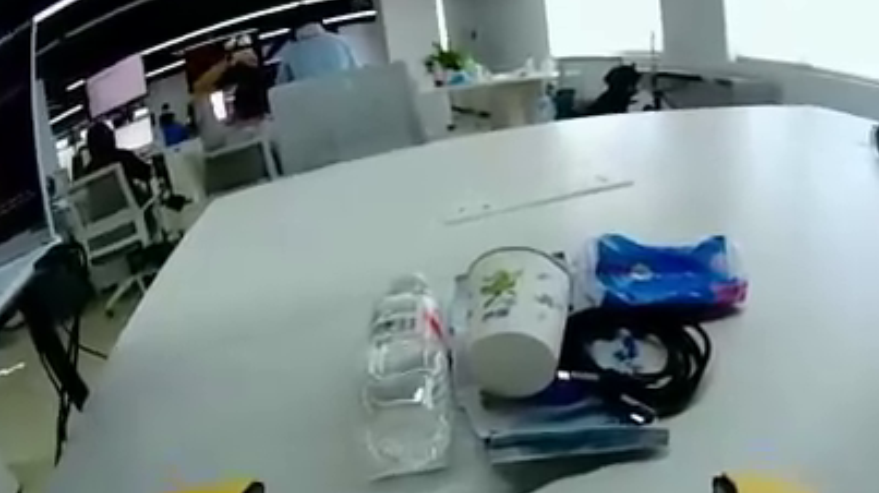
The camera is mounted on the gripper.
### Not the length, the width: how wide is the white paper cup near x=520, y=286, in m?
Best guess: 0.06 m.

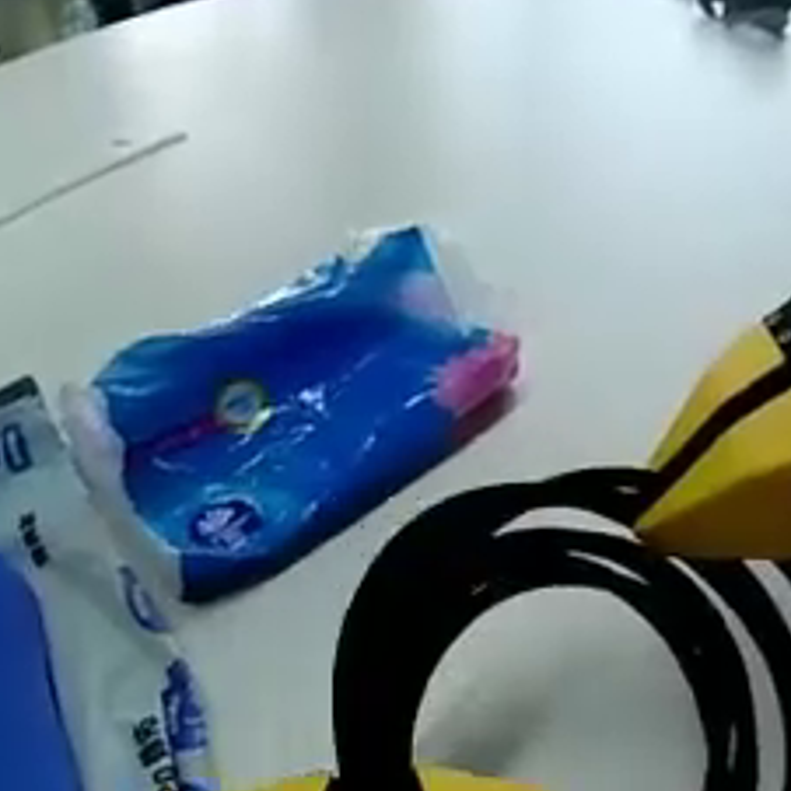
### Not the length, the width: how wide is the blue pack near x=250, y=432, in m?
Best guess: 0.07 m.

